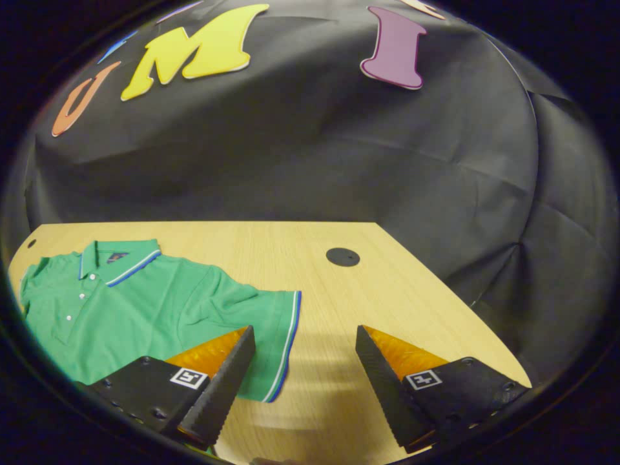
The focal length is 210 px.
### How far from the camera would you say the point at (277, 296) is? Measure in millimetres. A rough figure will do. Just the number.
229

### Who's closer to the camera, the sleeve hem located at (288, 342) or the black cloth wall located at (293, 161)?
sleeve hem

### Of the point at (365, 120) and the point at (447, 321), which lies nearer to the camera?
point at (447, 321)

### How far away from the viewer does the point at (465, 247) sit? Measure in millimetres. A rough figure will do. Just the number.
399

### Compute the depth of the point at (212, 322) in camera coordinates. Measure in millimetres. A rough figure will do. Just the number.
177

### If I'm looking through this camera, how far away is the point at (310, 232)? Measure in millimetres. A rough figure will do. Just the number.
403

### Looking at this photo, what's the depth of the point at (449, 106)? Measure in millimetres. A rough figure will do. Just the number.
293

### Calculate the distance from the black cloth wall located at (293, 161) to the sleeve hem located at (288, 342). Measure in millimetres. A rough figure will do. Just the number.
347

